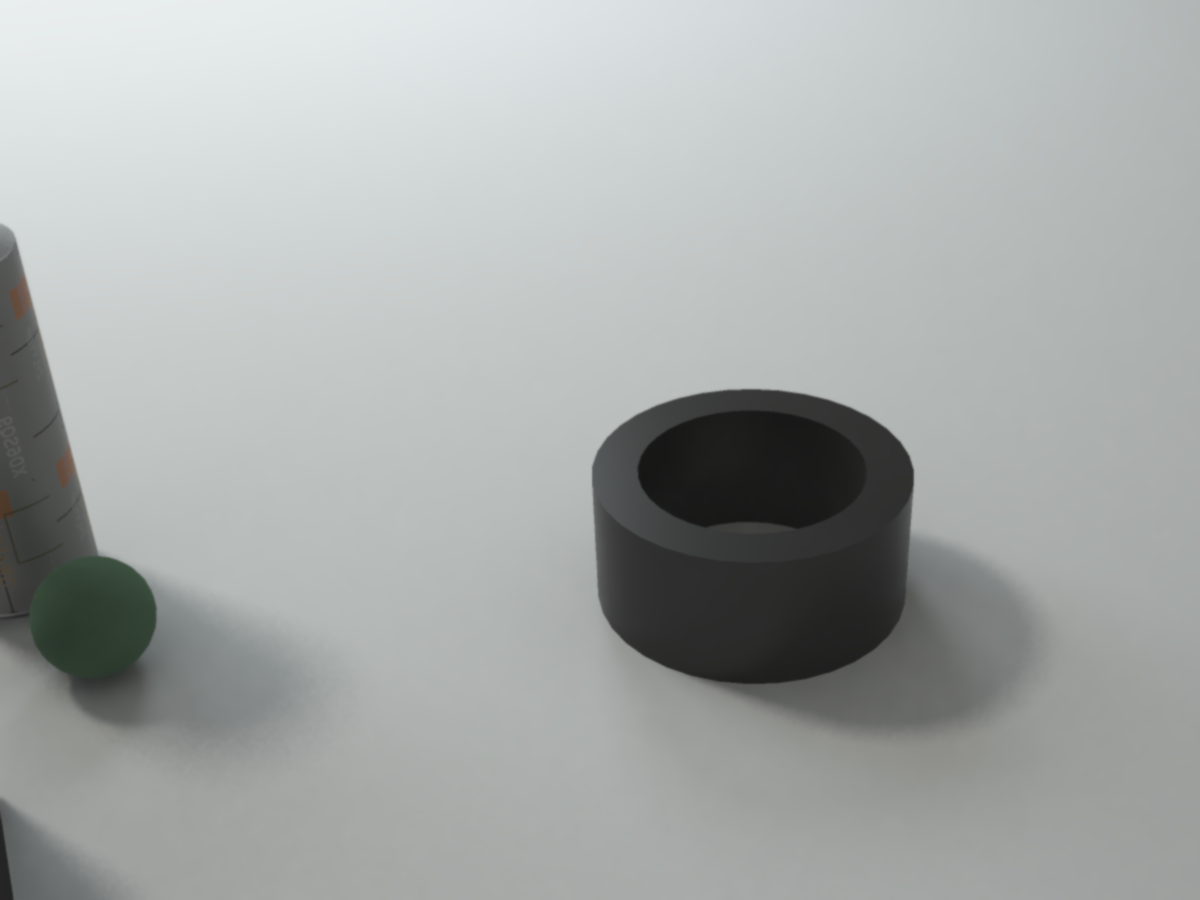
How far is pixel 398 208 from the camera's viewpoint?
842 mm

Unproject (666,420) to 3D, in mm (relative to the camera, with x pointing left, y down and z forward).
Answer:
(-23, -10, 546)

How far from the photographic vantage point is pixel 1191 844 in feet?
1.42

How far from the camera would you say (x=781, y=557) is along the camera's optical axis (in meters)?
0.47

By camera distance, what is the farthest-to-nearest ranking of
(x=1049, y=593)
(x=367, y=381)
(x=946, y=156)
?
(x=946, y=156)
(x=367, y=381)
(x=1049, y=593)

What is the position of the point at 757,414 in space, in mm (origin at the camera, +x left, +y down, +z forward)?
(-56, -13, 550)

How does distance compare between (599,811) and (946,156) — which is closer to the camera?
(599,811)

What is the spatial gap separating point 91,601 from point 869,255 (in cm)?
42.6

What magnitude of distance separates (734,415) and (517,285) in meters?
0.23

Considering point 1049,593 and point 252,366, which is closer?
point 1049,593

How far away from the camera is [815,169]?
863mm

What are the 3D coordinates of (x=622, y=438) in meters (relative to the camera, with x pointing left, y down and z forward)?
(-0.008, -0.004, 0.537)

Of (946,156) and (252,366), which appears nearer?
(252,366)

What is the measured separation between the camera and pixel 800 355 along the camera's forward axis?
682 mm

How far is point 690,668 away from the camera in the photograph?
0.50 meters

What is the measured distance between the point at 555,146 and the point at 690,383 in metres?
0.29

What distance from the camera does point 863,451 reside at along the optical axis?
0.52 meters

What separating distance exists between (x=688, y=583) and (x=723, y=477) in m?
0.09

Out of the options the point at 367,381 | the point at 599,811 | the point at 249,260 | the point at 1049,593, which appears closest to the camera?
the point at 599,811

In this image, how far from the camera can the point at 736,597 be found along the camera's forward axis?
0.48 m

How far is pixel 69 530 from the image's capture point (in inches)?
21.26

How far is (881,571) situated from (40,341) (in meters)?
0.29

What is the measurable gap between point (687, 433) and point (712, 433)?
1.0 centimetres
